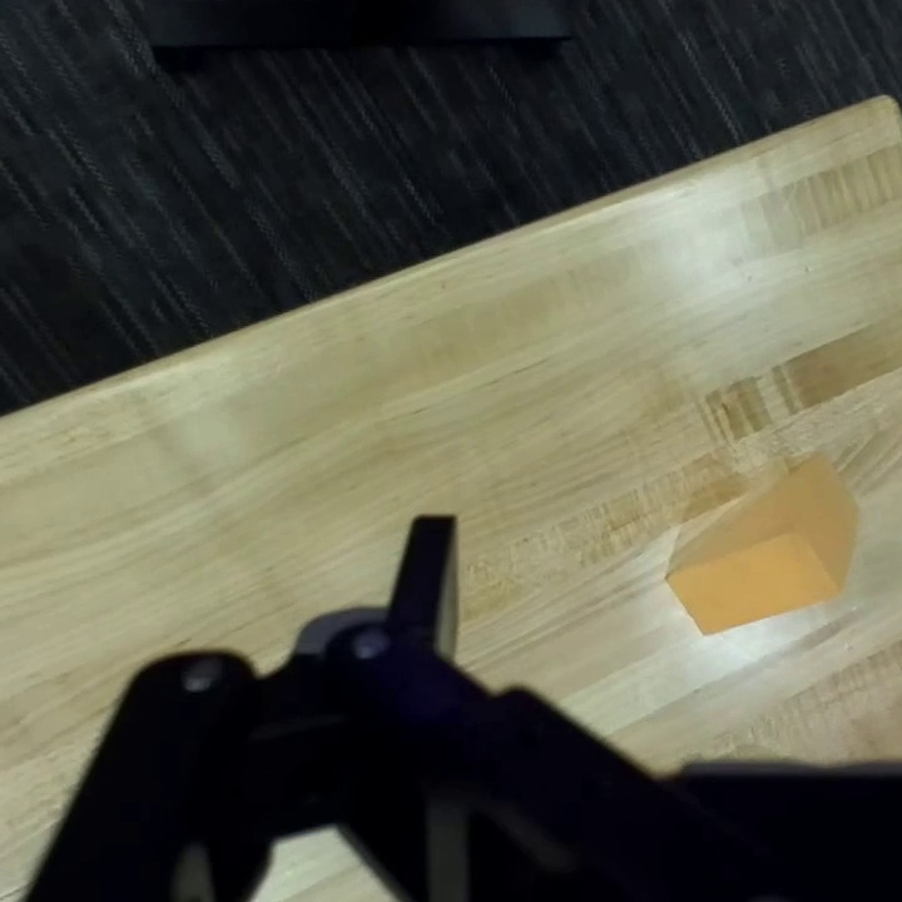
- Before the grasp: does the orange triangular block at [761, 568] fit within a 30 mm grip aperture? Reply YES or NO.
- NO.
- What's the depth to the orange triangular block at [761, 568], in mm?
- Estimated at 429 mm.
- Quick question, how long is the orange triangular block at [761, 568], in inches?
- 3.9 in end to end.
